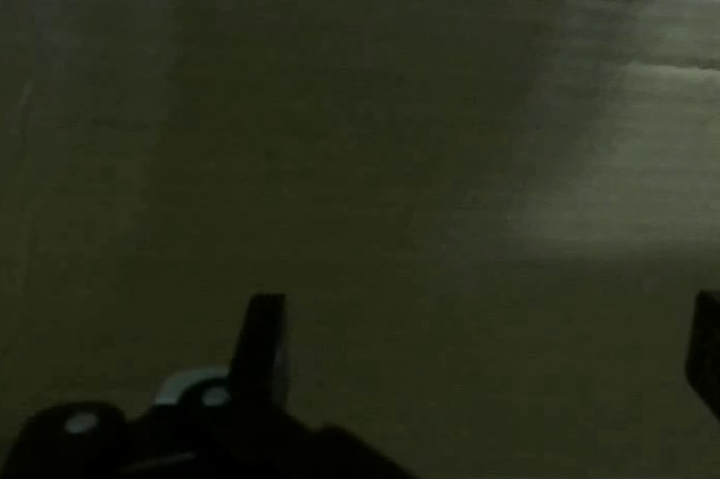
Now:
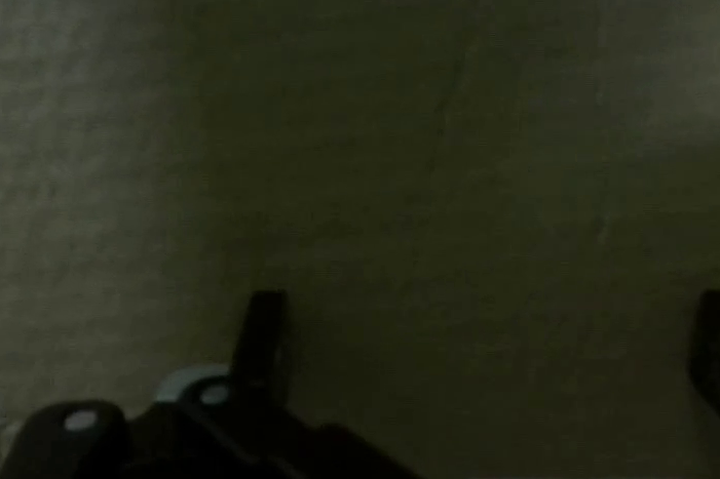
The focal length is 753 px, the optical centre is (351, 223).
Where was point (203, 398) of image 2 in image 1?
on the gripper
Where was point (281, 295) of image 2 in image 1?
on the gripper
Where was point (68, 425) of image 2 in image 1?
on the gripper
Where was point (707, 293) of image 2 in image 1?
on the gripper
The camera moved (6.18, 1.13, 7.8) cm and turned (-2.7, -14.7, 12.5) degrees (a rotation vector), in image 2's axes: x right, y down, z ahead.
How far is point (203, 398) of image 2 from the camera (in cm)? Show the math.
Same point in image 1: it moves with the camera, so can't triangulate
Estimated depth ≈ 11.4 cm
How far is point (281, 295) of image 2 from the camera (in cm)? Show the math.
Same point in image 1: it moves with the camera, so can't triangulate
Estimated depth ≈ 15.4 cm
